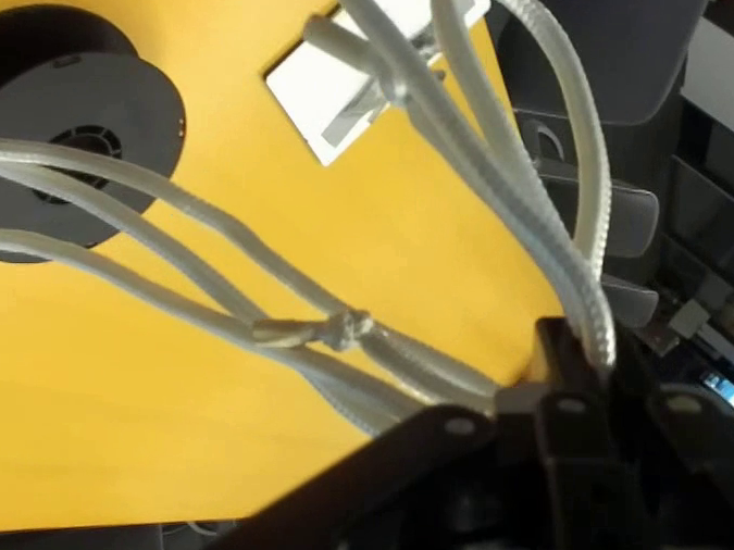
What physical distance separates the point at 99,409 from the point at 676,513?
102.5cm

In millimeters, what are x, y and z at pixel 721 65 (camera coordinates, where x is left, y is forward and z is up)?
(-2018, 4367, 1194)

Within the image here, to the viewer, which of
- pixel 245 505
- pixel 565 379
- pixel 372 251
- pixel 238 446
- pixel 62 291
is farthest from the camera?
pixel 245 505

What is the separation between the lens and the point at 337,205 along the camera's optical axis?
3.597ft

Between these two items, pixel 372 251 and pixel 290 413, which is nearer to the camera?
pixel 372 251

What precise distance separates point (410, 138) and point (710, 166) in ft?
16.707

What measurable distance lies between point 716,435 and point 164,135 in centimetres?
62.7

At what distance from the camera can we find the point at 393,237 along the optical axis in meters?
1.283

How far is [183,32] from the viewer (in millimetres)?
712

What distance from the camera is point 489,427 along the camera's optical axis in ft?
0.396

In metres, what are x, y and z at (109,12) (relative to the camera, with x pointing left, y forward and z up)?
(0.203, 0.651, 0.209)

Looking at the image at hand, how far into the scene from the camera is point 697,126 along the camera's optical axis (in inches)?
210.36

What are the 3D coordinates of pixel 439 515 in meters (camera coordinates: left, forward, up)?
(-0.011, 0.118, -0.035)

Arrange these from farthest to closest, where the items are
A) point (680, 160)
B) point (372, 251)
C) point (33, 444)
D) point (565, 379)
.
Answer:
1. point (680, 160)
2. point (372, 251)
3. point (33, 444)
4. point (565, 379)

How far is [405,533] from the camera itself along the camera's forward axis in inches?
4.59

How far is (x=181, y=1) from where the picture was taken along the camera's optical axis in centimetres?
69.0

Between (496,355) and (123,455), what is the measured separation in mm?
1313

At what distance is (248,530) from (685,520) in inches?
2.40

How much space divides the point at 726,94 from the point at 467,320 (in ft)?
11.419

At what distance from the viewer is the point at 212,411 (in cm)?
128.3

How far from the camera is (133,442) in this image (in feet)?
3.878

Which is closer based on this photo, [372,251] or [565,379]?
[565,379]

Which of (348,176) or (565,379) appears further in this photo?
(348,176)
